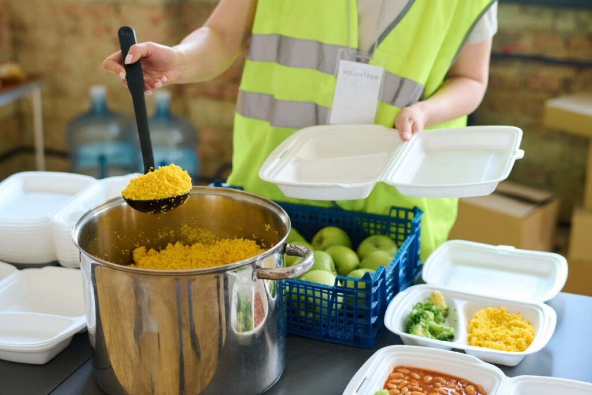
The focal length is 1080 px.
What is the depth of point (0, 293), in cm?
186.8
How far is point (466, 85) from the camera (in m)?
2.086
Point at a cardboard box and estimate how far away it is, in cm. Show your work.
Location: (509, 218)
Opposite edges: (457, 219), (556, 217)
Apparent span = sqrt((556 - 457)**2 + (219 - 217)**2) = 99 px
Physical span ~ 28.8 cm
Depth = focal length * physical span / apparent span = 1080 * 28.8 / 99 = 314.2 cm
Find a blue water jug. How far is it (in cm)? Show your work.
Location: (102, 140)
Opposite edges: (91, 87), (110, 175)
Apparent span = sqrt((110 - 91)**2 + (175 - 87)**2) = 90 px
Physical span ~ 31.7 cm
Depth = focal length * physical span / apparent span = 1080 * 31.7 / 90 = 380.4 cm
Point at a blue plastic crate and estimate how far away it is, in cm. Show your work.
Location: (350, 294)
Opposite edges: (317, 339), (393, 207)
Apparent span = sqrt((393 - 317)**2 + (339 - 207)**2) = 152 px
Physical span ~ 25.6 cm
Depth = focal length * physical span / apparent span = 1080 * 25.6 / 152 = 181.9 cm
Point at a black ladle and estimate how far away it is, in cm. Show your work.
Location: (142, 127)
Opposite edges: (124, 26), (159, 213)
Apparent span = sqrt((159 - 124)**2 + (213 - 26)**2) = 190 px
Physical span ~ 32.2 cm
Depth = focal length * physical span / apparent span = 1080 * 32.2 / 190 = 183.0 cm
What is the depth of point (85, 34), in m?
3.810
